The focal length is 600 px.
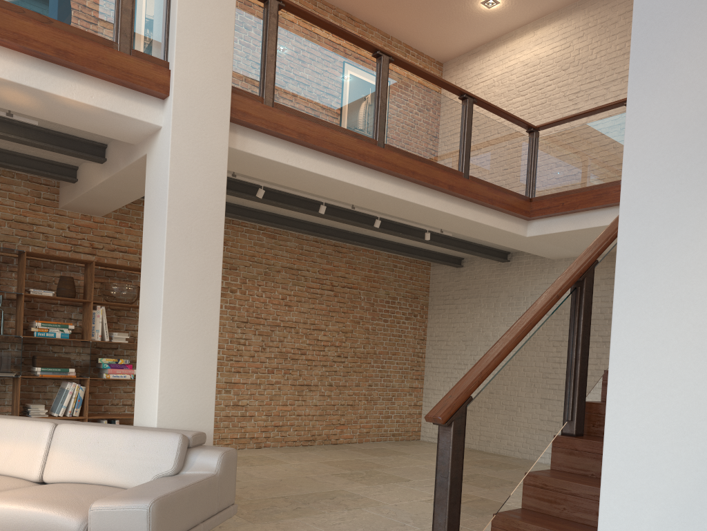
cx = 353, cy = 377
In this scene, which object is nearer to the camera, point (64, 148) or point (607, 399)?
point (607, 399)

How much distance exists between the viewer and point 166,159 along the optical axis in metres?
4.23

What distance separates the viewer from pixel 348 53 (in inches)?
208

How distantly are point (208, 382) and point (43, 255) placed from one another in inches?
117

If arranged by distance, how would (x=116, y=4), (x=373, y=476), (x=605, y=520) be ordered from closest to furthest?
(x=605, y=520), (x=116, y=4), (x=373, y=476)

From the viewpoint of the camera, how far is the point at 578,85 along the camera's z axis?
27.0 ft

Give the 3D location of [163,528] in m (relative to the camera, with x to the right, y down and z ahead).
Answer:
(-0.96, 0.76, 3.04)

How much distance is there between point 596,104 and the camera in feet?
26.3

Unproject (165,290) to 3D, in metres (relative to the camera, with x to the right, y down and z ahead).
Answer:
(-1.32, -0.62, 4.24)

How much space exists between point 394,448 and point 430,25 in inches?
252

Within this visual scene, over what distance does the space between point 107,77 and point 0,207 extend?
9.77 feet

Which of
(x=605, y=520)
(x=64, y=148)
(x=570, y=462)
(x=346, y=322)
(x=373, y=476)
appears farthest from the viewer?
(x=346, y=322)

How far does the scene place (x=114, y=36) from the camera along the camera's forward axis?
4.04 m

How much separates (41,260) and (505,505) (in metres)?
5.43

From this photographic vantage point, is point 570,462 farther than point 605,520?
Yes

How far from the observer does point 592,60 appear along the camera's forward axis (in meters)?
8.07

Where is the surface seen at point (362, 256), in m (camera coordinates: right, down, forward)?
(0.14, -1.87, 9.29)

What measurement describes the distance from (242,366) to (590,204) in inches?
184

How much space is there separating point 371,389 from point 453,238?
8.88 feet

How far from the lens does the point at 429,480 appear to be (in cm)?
672

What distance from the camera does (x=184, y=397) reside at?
14.3 feet

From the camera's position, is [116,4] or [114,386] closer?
[116,4]

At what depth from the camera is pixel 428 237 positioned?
277 inches
